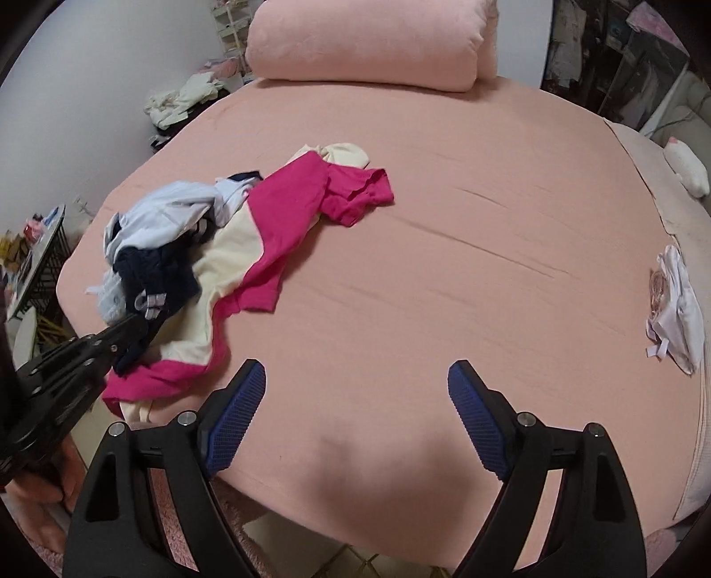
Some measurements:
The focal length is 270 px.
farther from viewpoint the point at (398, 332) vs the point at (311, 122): The point at (311, 122)
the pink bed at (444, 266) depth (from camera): 29.5 cm
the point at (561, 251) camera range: 29.3 cm
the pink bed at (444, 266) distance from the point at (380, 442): 19.6 cm
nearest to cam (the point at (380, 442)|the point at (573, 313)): The point at (380, 442)
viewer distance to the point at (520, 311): 26.0 cm
